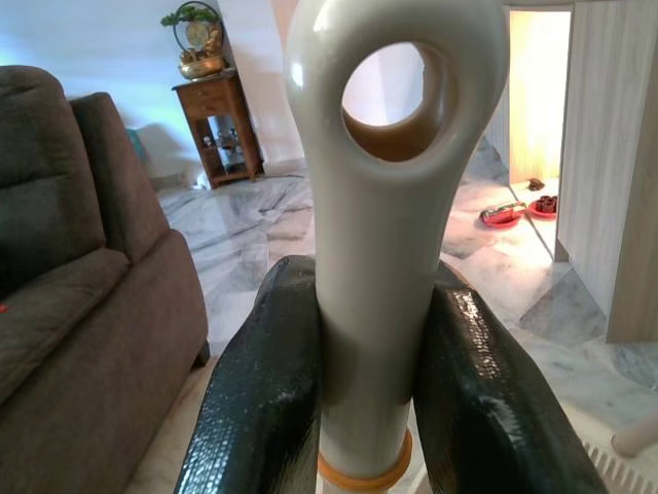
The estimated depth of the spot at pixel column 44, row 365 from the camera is 78.9cm.
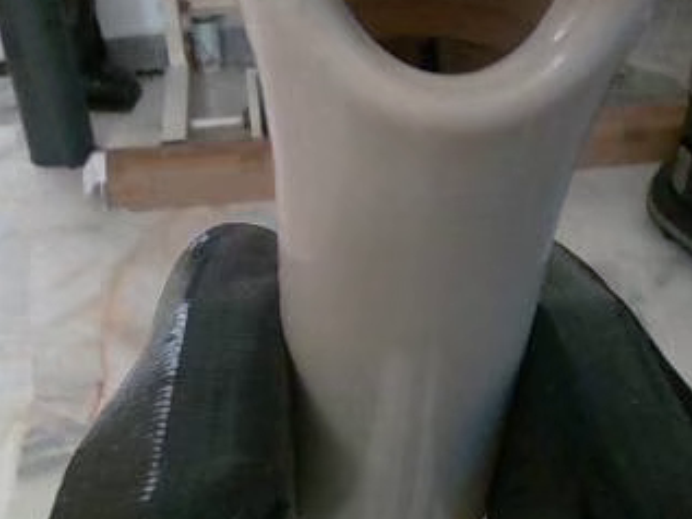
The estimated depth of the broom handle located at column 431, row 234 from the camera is 6.1cm.
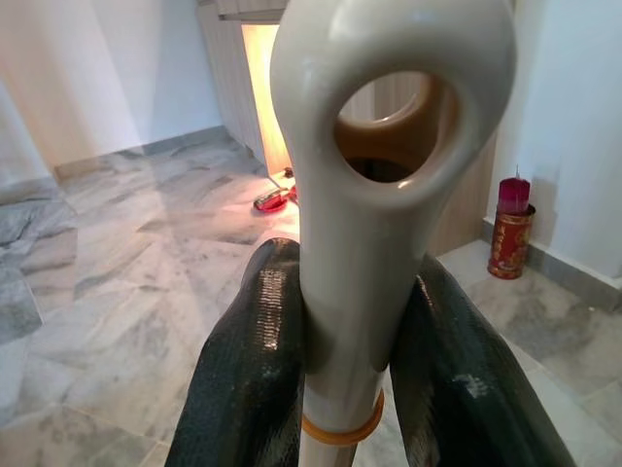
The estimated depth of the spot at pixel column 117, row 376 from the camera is 107.4cm.
